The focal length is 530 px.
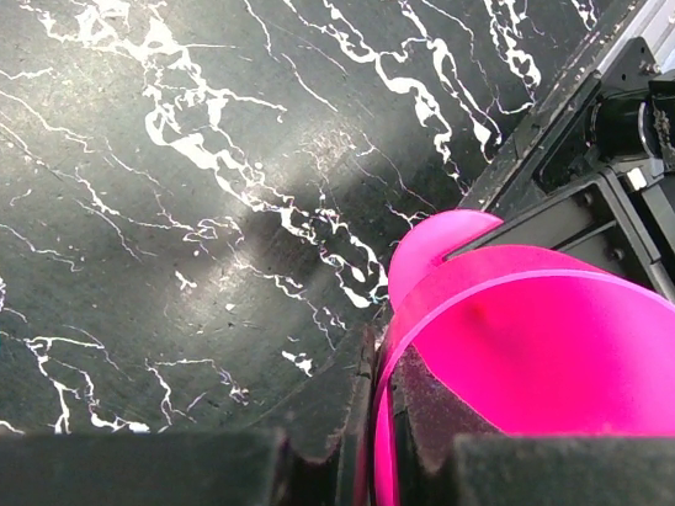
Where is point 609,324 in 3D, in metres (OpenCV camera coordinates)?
(0.075, 0.020, 0.139)

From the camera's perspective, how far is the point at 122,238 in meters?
0.342

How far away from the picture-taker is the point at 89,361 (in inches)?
13.41

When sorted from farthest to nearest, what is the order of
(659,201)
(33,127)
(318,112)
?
1. (318,112)
2. (33,127)
3. (659,201)

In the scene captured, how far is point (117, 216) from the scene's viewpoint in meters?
0.340

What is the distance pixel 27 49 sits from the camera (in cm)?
31.3

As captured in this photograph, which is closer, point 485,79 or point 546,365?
point 546,365

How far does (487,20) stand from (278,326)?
30.4cm

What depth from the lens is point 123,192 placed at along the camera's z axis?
34.0cm

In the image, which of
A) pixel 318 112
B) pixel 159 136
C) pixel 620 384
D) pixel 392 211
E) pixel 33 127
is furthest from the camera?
pixel 392 211

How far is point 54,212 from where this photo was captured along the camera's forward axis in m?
0.325

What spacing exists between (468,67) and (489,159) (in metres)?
0.079

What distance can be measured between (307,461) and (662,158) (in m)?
0.502

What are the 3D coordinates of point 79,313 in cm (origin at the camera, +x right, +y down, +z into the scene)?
(-15.5, 3.7, 33.6)

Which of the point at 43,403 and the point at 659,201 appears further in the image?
the point at 43,403

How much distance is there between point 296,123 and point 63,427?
24.6cm

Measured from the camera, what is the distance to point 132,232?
1.128 feet

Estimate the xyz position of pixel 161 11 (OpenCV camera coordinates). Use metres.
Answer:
(-0.106, -0.147, 0.339)

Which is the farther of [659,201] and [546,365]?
[659,201]

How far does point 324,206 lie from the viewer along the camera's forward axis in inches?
15.57

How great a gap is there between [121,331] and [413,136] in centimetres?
25.3

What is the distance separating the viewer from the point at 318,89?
1.264ft

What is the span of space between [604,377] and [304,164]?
280 mm
